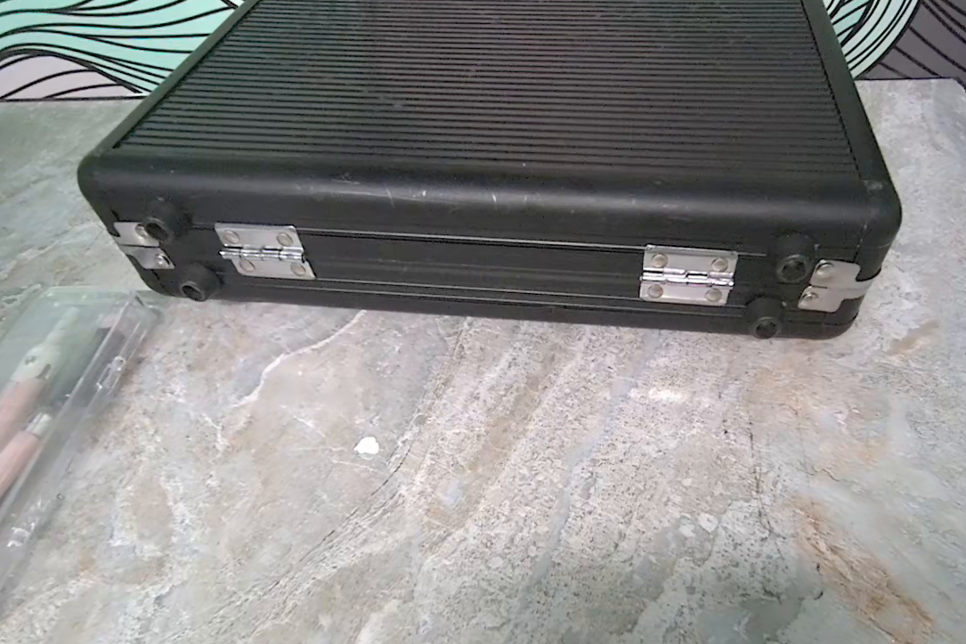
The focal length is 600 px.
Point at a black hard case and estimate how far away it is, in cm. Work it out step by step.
Location: (487, 137)
Opposite edges: (96, 145), (881, 153)
Apparent span = sqrt((881 - 96)^2 + (153 - 145)^2) = 785 px
True span: about 30.0 cm
Depth = focal length * true span / apparent span = 600 * 30.0 / 785 = 22.9 cm
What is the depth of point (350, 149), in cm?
23.1
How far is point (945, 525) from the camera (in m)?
0.20
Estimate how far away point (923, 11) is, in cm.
38.5
